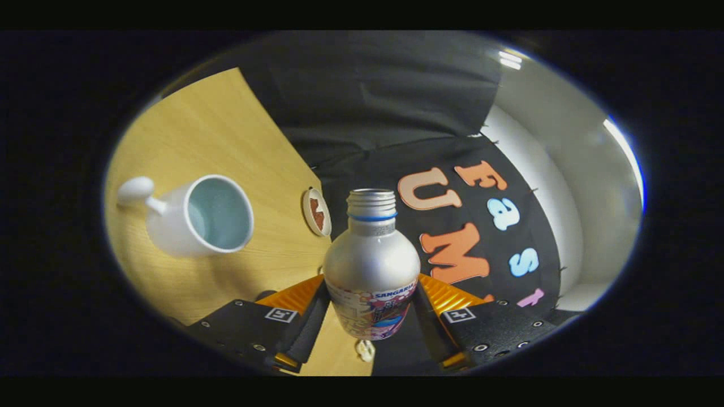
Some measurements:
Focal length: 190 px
Query: How far does the silver metal bottle lie from the point of view of this shot (centimetres)? Digits only.
Result: 9.8
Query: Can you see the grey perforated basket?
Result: Nope.
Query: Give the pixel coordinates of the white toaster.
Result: White toaster not visible.
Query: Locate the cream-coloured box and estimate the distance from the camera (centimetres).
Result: No cream-coloured box visible.
